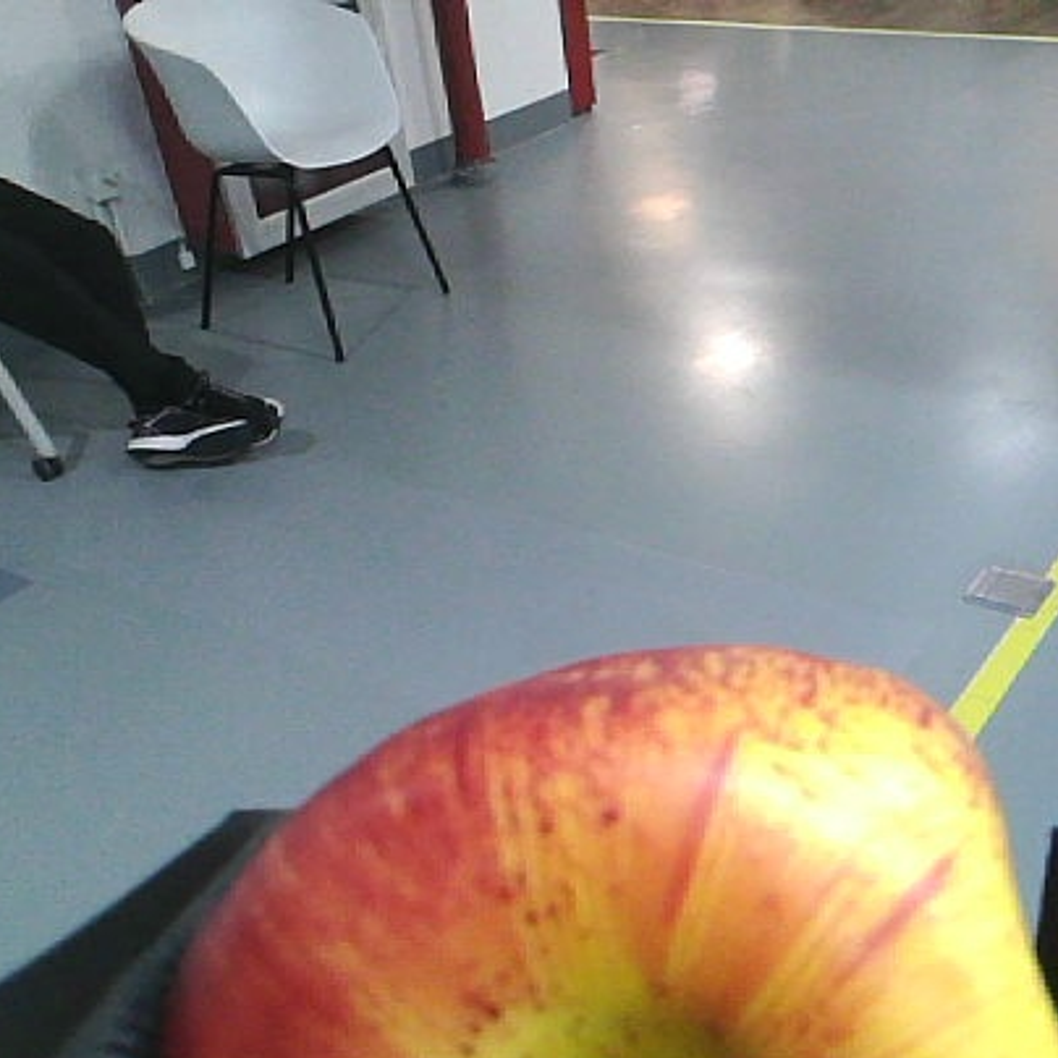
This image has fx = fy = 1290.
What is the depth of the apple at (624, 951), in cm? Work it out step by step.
Real size ≈ 6.0 cm
Opposite edges: (189, 951), (1030, 951)
Size in pixels = 1030 - 189 = 841 px
Depth = focal length · real size / size in pixels = 1290 · 6.0 / 841 = 9.2 cm
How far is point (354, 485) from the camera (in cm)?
264.0
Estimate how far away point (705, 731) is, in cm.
9.3
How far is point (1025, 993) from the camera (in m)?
0.09
